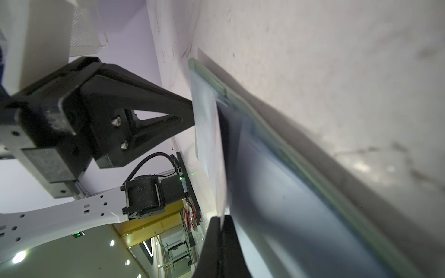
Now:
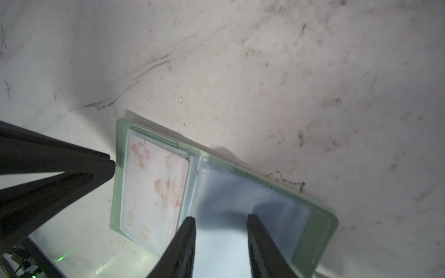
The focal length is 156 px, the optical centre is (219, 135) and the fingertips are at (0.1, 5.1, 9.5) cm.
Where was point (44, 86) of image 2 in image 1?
[169, 47]
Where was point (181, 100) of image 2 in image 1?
[229, 18]
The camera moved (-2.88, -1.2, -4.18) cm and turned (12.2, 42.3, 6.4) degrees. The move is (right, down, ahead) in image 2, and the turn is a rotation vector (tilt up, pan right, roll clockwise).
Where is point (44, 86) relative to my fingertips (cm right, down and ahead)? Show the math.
Same point in image 1: (169, 47)
Lens distortion: small
With the camera's turn undone = (169, 47) rotated by (-12.2, -42.3, -6.4) degrees = (-43, 53)
Shift in x = -43 − 44 = -87 px
Pixels from centre = -43 − 219 = -262 px
Depth = (focal length × move right − pixels from centre × move ahead) ÷ shift = (156 × (-2.88) − (-262) × (-4.18)) ÷ (-87) = (-449.28 − 1095.16) ÷ (-87) = -1544.44 ÷ (-87) = 17.8 cm
Right of the camera ≈ -20.0 cm
Down from the camera ≈ -5.2 cm
From the fingertips = (right, down, depth) − fingertips = (-20.0, -5.2, 17.8) − (0.1, 5.1, 9.5) = (-20.1, -10.3, 8.3) cm
Would closing now pinch that exact spot? no
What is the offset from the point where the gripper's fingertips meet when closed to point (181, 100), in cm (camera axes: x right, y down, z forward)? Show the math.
Same point in image 1: (229, 18)
Lens distortion: small
With the camera's turn undone = (229, 18) rotated by (-12.2, -42.3, -6.4) degrees = (88, 46)
Shift in x = 88 − 181 = -93 px
Pixels from centre = 88 − 219 = -131 px
Depth = (focal length × move right − pixels from centre × move ahead) ÷ shift = (156 × (-2.88) − (-131) × (-4.18)) ÷ (-93) = (-449.28 − 547.58) ÷ (-93) = -996.86 ÷ (-93) = 10.7 cm
Right of the camera ≈ -2.6 cm
Down from the camera ≈ -2.2 cm
From the fingertips = (right, down, depth) − fingertips = (-2.6, -2.2, 10.7) − (0.1, 5.1, 9.5) = (-2.7, -7.3, 1.2) cm
Would closing now pinch that exact spot? no
